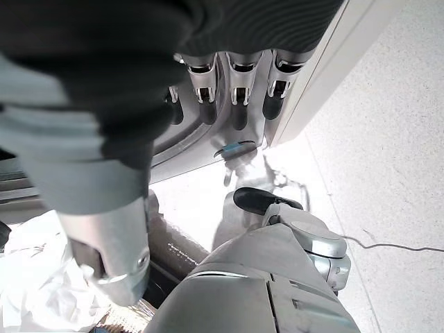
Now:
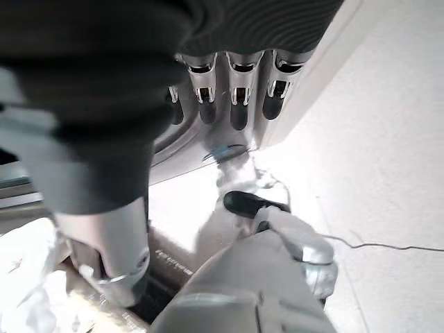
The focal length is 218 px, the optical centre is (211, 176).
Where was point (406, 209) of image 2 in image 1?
[422, 209]
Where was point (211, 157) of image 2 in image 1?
[222, 153]
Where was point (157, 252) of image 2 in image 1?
[170, 245]
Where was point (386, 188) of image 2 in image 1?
[401, 187]
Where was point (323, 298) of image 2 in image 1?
[335, 291]
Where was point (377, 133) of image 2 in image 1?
[392, 131]
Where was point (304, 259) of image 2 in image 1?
[316, 252]
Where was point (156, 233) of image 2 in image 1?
[168, 226]
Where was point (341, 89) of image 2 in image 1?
[355, 86]
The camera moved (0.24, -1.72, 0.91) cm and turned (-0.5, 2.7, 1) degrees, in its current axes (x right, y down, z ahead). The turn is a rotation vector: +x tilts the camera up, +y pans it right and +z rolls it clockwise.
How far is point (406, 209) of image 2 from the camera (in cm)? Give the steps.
Match in image 1: (422, 209)
Lens distortion: small
Corrected for the turn = (422, 209) rotated by (0.5, -2.7, -1) degrees = (403, 202)
Parallax in y = 202 - 209 = -7 px, too small to triangulate
Estimated depth ≈ 57.6 cm
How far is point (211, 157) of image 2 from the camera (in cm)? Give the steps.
Match in image 1: (222, 153)
Lens distortion: small
Corrected for the turn = (222, 153) rotated by (0.5, -2.7, -1) degrees = (211, 151)
Parallax in y = 151 - 157 = -6 px, too small to triangulate
Estimated depth ≈ 60.7 cm
